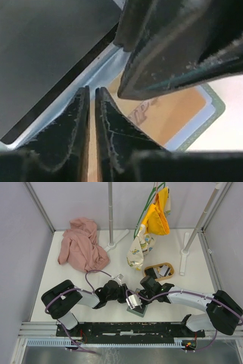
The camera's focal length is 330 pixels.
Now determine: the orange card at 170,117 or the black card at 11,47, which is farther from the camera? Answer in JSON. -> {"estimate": "orange card"}
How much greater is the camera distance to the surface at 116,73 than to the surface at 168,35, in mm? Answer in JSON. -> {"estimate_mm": 69}
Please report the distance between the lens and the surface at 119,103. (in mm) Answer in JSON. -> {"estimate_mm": 169}
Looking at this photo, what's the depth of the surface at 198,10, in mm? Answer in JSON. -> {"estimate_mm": 80}
